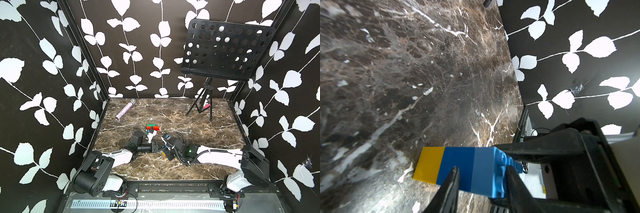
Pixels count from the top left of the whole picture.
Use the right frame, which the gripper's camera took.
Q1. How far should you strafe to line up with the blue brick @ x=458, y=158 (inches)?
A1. Left 0.8 inches.

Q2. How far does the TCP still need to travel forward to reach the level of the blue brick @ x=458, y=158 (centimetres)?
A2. About 1.3 centimetres.

